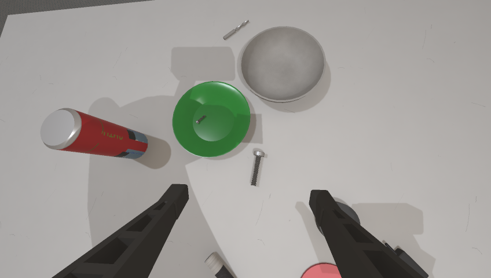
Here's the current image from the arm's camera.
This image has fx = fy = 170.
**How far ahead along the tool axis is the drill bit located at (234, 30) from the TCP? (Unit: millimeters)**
Along the tool axis, the drill bit located at (234, 30) sits beyond the tool tip by 328mm.

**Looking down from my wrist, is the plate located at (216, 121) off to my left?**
Yes.

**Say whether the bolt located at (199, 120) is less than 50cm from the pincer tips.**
Yes.

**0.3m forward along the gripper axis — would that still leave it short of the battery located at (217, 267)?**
No.

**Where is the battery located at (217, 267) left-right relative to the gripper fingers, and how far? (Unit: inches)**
The horizontal offset in the image from the tool tip to the battery located at (217, 267) is 1.9in left.

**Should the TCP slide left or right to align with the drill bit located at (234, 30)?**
The drill bit located at (234, 30) is positioned to the gripper's left.

